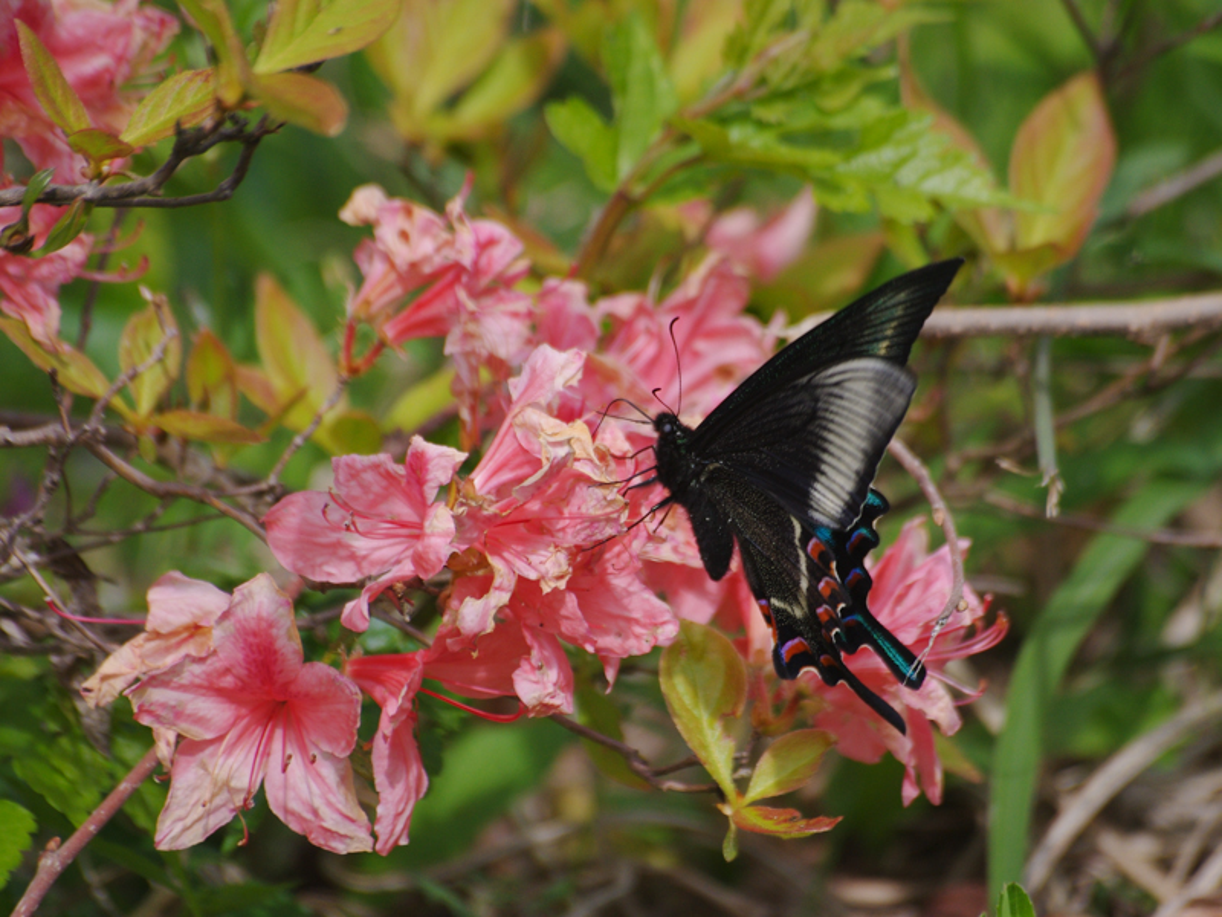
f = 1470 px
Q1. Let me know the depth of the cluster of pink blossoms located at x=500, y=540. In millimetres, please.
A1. I'd estimate 232 millimetres.

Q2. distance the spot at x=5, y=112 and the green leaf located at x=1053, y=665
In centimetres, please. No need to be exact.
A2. Around 24 centimetres.

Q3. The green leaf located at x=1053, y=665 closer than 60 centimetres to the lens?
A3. yes

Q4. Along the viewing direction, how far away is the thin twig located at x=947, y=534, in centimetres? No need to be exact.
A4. 24 centimetres.

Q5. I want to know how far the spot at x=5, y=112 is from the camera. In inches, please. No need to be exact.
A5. Around 10 inches.

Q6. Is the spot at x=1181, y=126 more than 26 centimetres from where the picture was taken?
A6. yes

